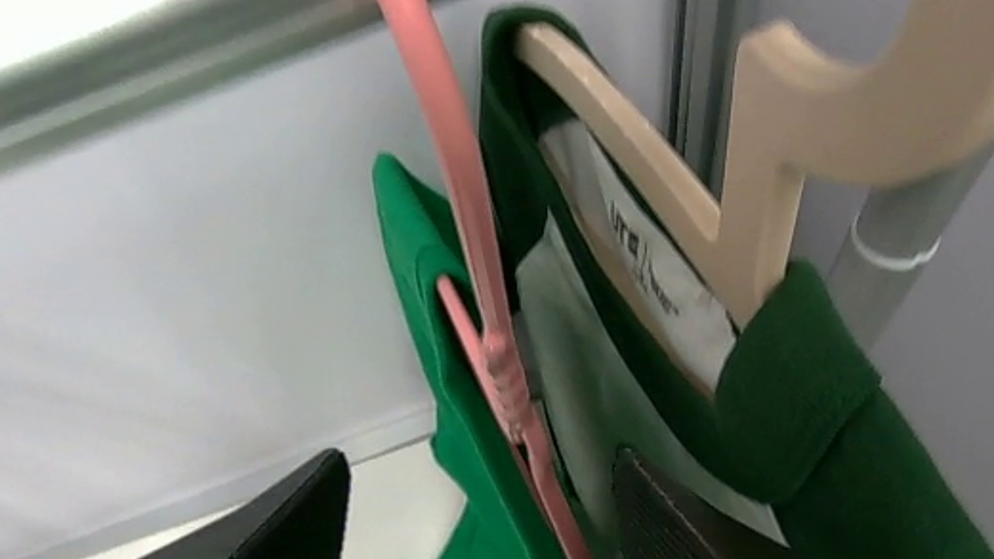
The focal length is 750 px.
Q: right of the claw: the green cloth located at (800, 430)? Write 1 for yes and 0 for no.
A: 1
